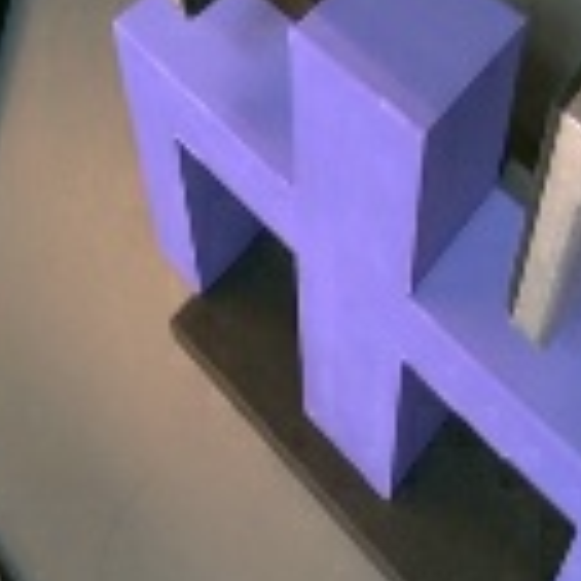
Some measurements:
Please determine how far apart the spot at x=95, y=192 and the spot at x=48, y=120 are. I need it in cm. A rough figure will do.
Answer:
3 centimetres
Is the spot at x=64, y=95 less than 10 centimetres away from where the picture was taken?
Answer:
no
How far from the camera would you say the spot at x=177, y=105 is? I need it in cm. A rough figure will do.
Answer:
19 centimetres
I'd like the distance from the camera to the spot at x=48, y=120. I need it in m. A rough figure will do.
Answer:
0.32 metres
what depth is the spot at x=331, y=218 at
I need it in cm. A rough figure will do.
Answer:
16 centimetres
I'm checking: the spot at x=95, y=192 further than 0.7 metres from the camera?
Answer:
no
